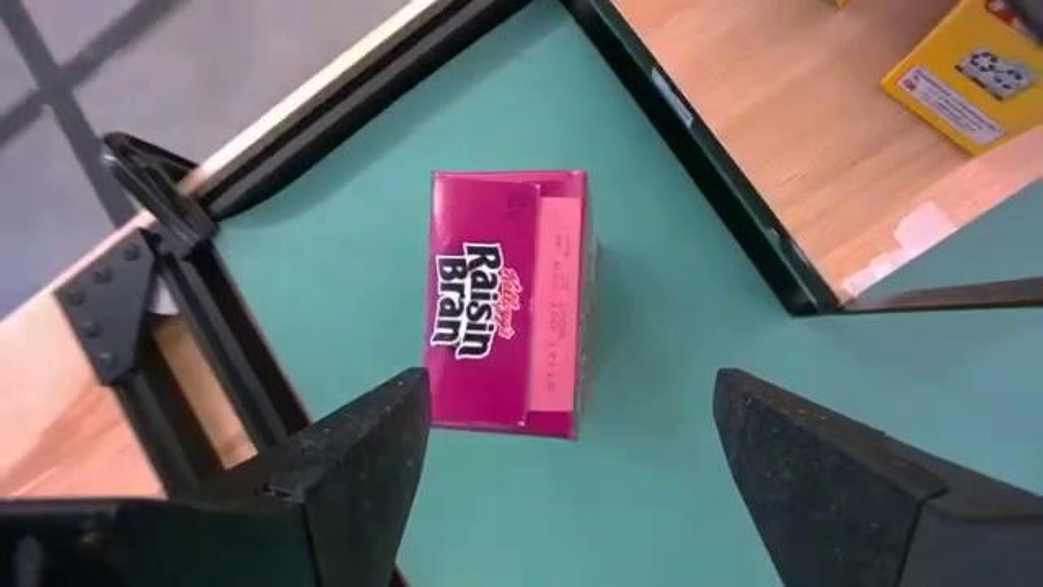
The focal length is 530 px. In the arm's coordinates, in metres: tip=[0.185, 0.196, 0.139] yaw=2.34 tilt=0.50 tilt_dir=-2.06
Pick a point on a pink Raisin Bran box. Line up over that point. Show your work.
Pink Raisin Bran box: pixel (507, 305)
Where the gripper would land: (582, 386)
Error right in the picture ≈ -0.018 m
Error up in the picture ≈ 0.020 m
Picture right, in the arm's axes = (cos(yaw), sin(yaw)) = (cos(2.34), sin(2.34)) = (-0.696, 0.718)
Picture up, in the arm's axes = (-sin(yaw), cos(yaw)) = (-0.718, -0.696)
Move = error right * picture right + error up * picture up = -0.018 * (-0.696, 0.718) + 0.020 * (-0.718, -0.696) = (-0.002, -0.027) m
Goal = tip + move = (0.185, 0.196) + (-0.002, -0.027) = (0.183, 0.169) m
Length of the move = sqrt((-0.002)^2 + (-0.027)^2) = 0.027 m
Lined up before the move (within 0.02 m)? 0.027 >= 0.02, so no
